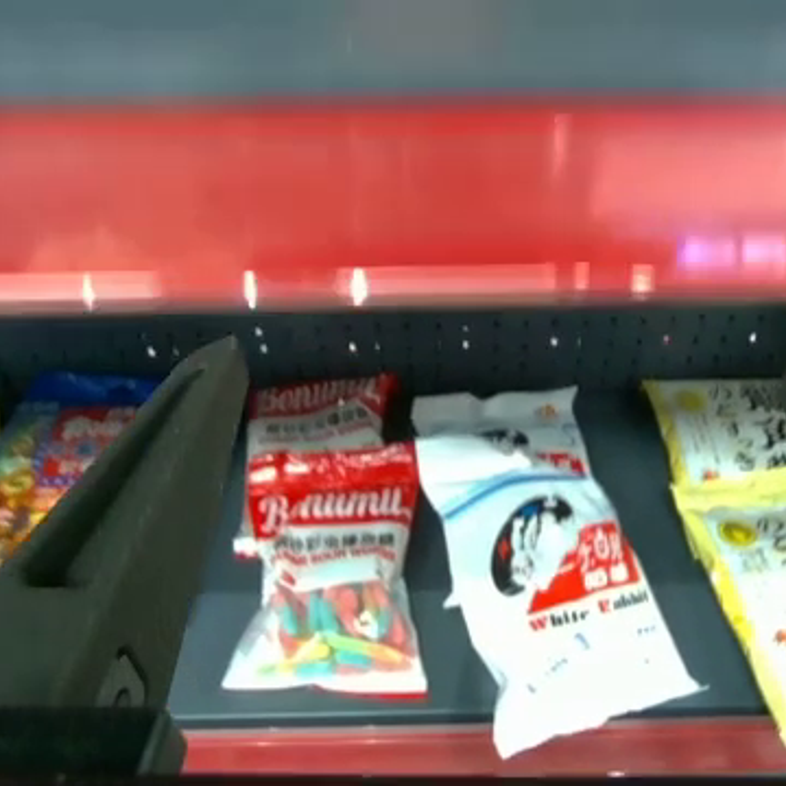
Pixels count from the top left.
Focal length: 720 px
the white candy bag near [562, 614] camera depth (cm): 45.4
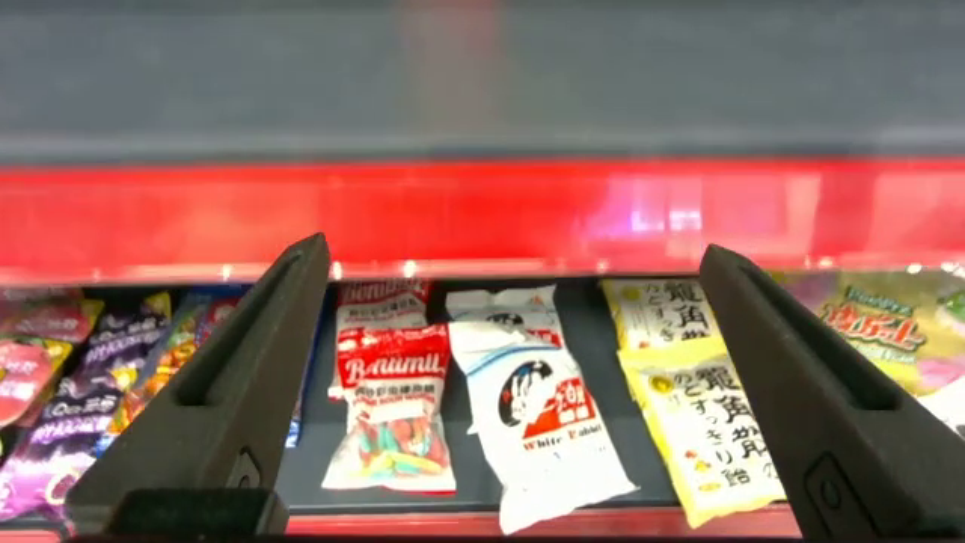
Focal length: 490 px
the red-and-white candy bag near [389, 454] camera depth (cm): 48.9
